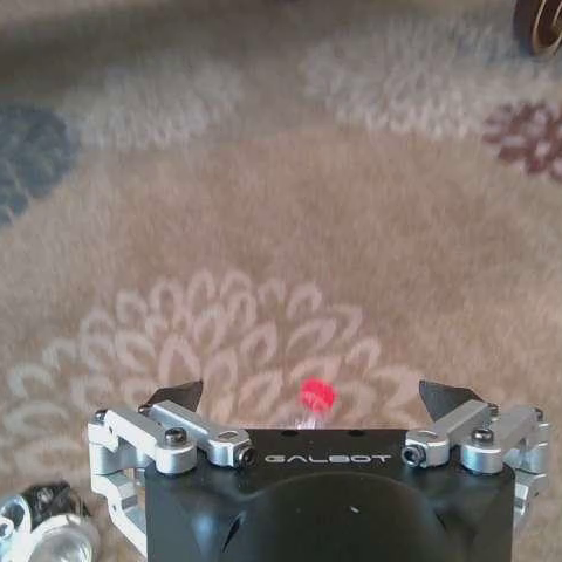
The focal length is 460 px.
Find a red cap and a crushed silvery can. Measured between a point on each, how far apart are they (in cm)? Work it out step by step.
Red cap: at (316, 392), depth ≈ 43.2 cm
Crushed silvery can: at (41, 523), depth ≈ 35.6 cm
Gap in the image plane ≈ 23.6 cm
Depth gap = 43.2 − 35.6 = 7.6 cm
Total distance = √(gap in the image plane² + depth gap²) = √(23.6² + 7.6²) = 24.8 cm
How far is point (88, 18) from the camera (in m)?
1.077
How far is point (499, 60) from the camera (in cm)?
85.6
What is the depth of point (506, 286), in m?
0.531
